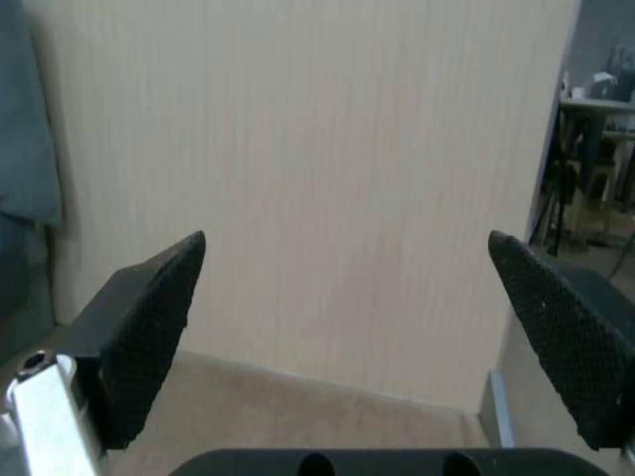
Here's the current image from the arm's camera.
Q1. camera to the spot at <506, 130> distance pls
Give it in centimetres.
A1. Approx. 63.8 cm.

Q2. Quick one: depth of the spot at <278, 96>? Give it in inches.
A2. Approx. 27.5 in.

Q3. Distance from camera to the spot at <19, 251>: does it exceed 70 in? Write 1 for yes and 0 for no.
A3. 0

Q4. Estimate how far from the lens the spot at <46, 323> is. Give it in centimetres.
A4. Approx. 94.4 cm.

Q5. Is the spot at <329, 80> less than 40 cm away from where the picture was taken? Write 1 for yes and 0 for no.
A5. 0

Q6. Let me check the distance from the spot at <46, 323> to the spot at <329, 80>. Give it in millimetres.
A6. Approx. 971 mm.

